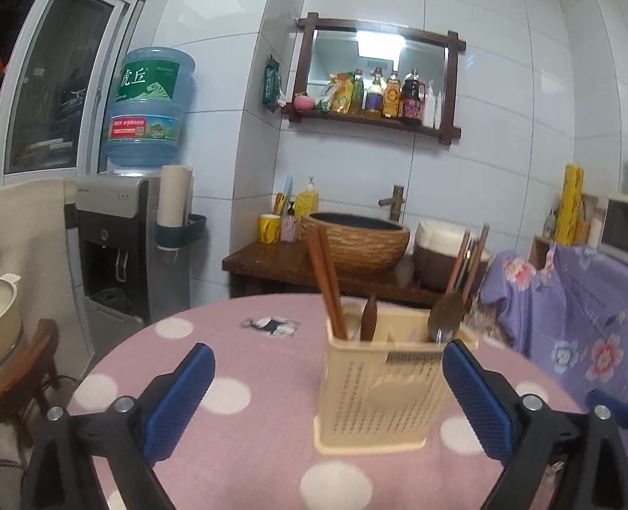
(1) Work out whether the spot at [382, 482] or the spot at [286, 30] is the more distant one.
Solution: The spot at [286, 30]
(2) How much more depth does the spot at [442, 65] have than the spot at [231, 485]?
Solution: 80.0 centimeters
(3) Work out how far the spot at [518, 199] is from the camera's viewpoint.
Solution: 108.3 centimeters
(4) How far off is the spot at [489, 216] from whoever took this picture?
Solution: 113.4 centimeters
